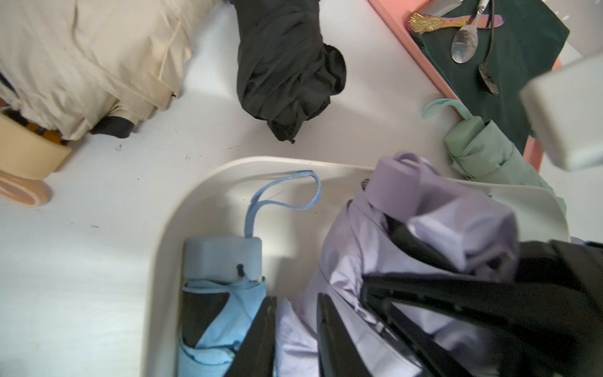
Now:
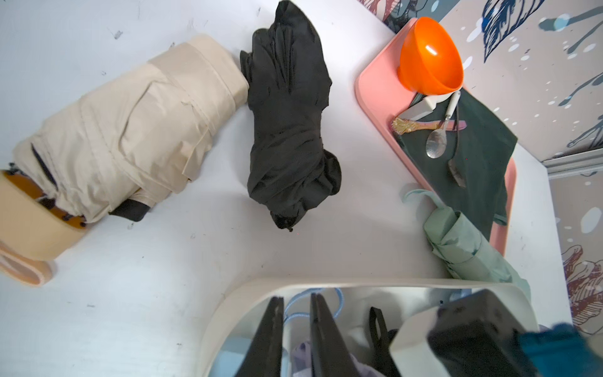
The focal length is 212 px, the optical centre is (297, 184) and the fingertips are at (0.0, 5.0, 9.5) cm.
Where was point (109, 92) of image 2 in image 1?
out of view
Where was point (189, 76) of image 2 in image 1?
out of view
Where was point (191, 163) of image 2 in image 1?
[168, 68]
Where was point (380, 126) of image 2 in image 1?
[395, 26]
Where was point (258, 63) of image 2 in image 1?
out of view
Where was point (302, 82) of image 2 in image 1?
out of view
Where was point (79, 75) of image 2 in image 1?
out of view
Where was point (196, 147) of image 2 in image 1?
[170, 47]
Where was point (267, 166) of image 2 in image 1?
[253, 60]
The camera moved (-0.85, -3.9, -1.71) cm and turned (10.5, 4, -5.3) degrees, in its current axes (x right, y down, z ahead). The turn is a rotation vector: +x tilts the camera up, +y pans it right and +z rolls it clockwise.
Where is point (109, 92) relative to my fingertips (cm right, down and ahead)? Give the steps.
In image 1: out of view, so can't triangulate
Estimated depth ≈ 13.6 cm
Right of the camera ≈ -12.1 cm
Down from the camera ≈ -5.5 cm
Offset = (right, down, depth) − fingertips = (-12.1, -5.5, 13.6) − (0.0, 5.0, 9.5) = (-12.1, -10.5, 4.1) cm
Between the fingers? no
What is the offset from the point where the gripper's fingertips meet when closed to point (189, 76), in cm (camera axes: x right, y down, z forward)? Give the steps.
In image 1: out of view, so can't triangulate
Estimated depth ≈ 15.5 cm
Right of the camera ≈ -7.9 cm
Down from the camera ≈ -7.4 cm
Offset = (right, down, depth) − fingertips = (-7.9, -7.4, 15.5) − (0.0, 5.0, 9.5) = (-7.9, -12.4, 6.0) cm
Between the fingers? no
